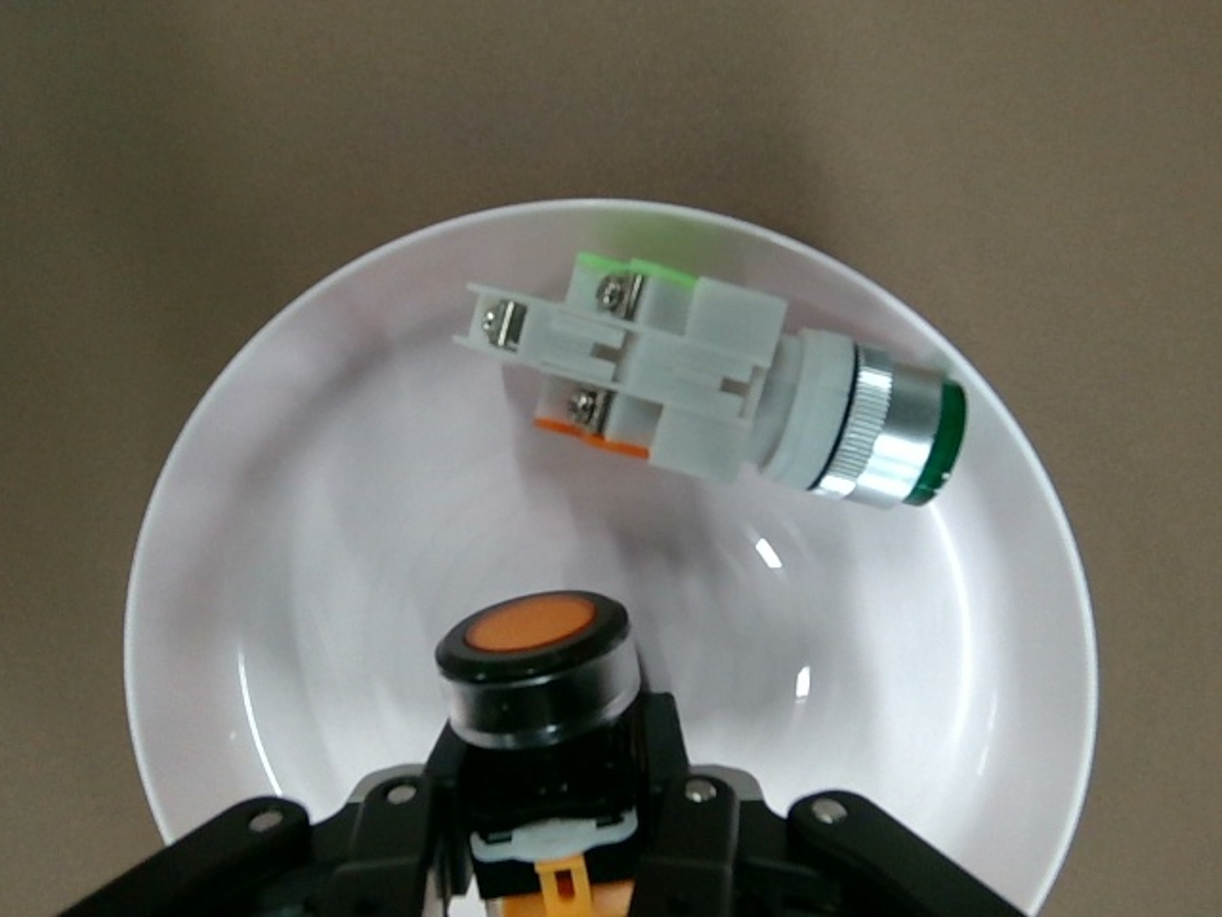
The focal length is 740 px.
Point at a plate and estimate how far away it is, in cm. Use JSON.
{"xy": [363, 488], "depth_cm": 15.3}
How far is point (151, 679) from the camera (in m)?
0.148
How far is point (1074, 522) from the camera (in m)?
0.147
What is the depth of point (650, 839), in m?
0.120
